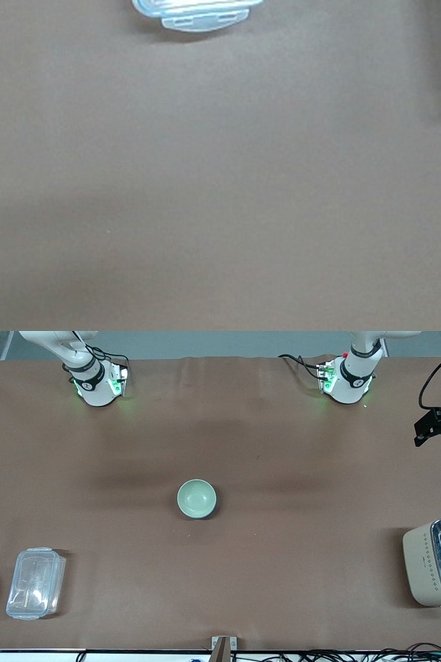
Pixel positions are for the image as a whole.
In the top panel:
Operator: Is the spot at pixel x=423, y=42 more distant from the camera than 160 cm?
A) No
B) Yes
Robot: A
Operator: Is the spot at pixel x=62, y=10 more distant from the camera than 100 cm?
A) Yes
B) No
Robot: B
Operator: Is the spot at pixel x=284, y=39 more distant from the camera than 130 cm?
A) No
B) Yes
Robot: A
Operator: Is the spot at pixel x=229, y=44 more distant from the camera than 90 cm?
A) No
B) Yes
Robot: A
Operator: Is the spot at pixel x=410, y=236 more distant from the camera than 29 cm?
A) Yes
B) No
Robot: A
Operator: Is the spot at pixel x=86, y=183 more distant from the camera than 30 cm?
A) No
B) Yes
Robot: B
